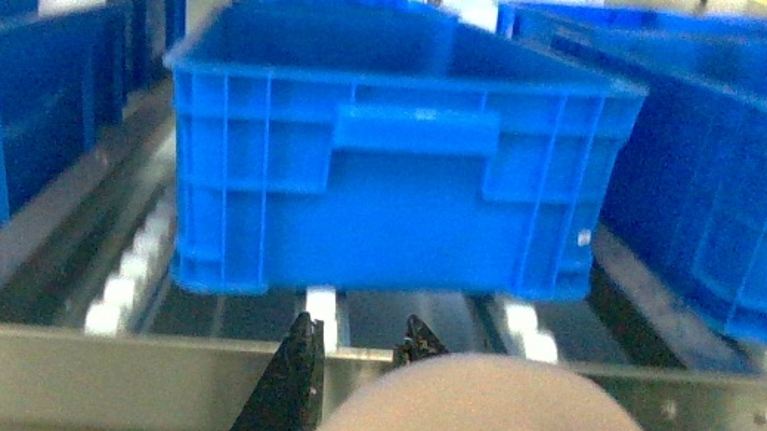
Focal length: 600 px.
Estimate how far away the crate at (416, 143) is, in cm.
40.5
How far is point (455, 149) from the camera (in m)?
0.378
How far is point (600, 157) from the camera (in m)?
0.405
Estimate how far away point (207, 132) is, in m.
0.384
